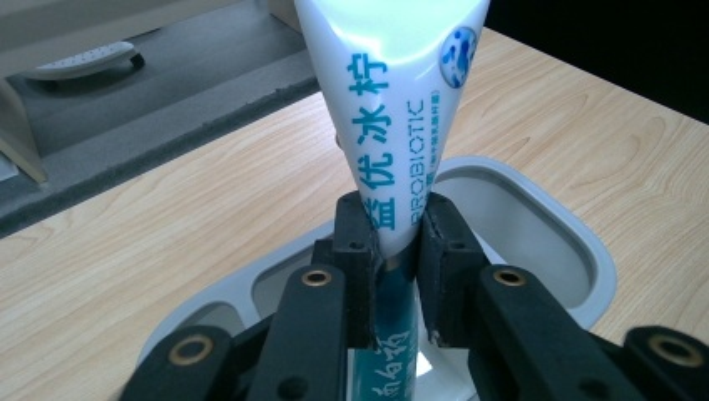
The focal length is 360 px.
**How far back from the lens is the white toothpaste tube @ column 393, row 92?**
The camera is 2.9 in from the white toothpaste tube @ column 393, row 92.

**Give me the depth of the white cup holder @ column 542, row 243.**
Around 5.6 in.

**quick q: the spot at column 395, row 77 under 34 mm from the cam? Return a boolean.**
False

